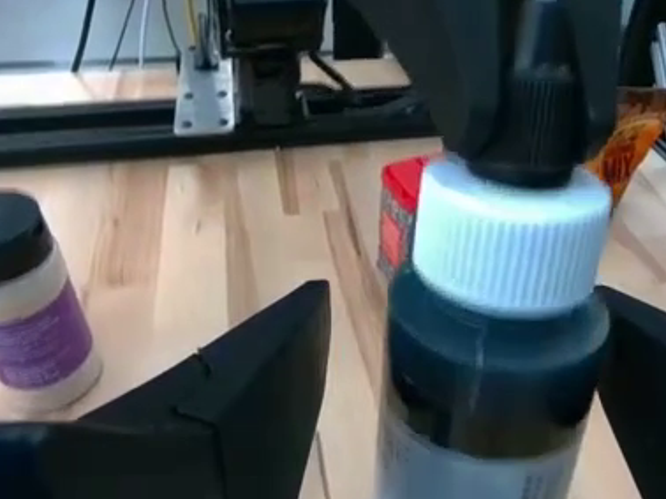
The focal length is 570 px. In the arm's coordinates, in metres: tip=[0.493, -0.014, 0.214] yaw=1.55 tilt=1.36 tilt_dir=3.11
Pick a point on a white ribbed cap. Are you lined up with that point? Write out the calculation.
White ribbed cap: at (510, 247)
Going straight down, the gripper lands at: (459, 306)
Gap right in the picture ~ 0.003 m
Gap up in the picture ~ -0.020 m, after correcting for the viewing angle (in raw pixels, the point is above the landing spot)
Picture right, in the arm's axes = (cos(yaw), sin(yaw)) = (cos(1.55), sin(1.55)) = (0.021, 1.000)
Picture up, in the arm's axes = (-sin(yaw), cos(yaw)) = (-1.000, 0.021)
Move = gap right * picture right + gap up * picture up = 0.003 * (0.021, 1.000) + (-0.020) * (-1.000, 0.021) = (0.020, 0.003) m
Goal = tip + move = (0.493, -0.014) + (0.020, 0.003) = (0.513, -0.011) m
Distance to move = sqrt(0.020**2 + 0.003**2) = 0.02022 m
Lined up (within 0.02 m)? 0.02022 >= 0.02, so no
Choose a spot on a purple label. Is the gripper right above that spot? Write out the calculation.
Purple label: at (36, 344)
Going straight down, the gripper lands at: (459, 306)
Gap right in the picture ~ -0.181 m
Gap up in the picture ~ 0.110 m, after correcting for the viewing angle (in raw pixels, the point is below the landing spot)
Picture right, in the arm's axes = (cos(yaw), sin(yaw)) = (cos(1.55), sin(1.55)) = (0.021, 1.000)
Picture up, in the arm's axes = (-sin(yaw), cos(yaw)) = (-1.000, 0.021)
Move = gap right * picture right + gap up * picture up = -0.181 * (0.021, 1.000) + 0.110 * (-1.000, 0.021) = (-0.114, -0.179) m
Goal = tip + move = (0.493, -0.014) + (-0.114, -0.179) = (0.379, -0.193) m
Distance to move = sqrt((-0.114)**2 + (-0.179)**2) = 0.212 m
Lined up (within 0.02 m)? 0.212 >= 0.02, so no
